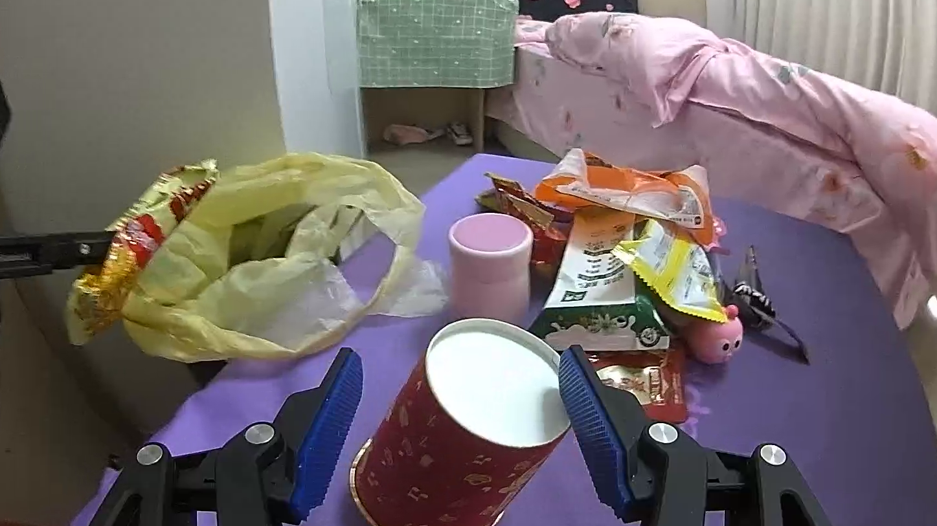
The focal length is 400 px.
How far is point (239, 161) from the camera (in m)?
0.39
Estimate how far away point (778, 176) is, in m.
0.47
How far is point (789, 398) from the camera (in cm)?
18.2
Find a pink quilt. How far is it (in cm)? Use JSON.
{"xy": [792, 140], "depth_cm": 43.9}
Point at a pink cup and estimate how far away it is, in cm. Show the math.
Pixel: (490, 248)
Endpoints: (451, 266), (528, 270)
Apparent size = √((528 − 451)² + (270 − 266)²) = 77 px
Real size ≈ 4.5 cm
Depth = focal length × real size ÷ apparent size = 400 × 4.5 ÷ 77 = 23.4 cm
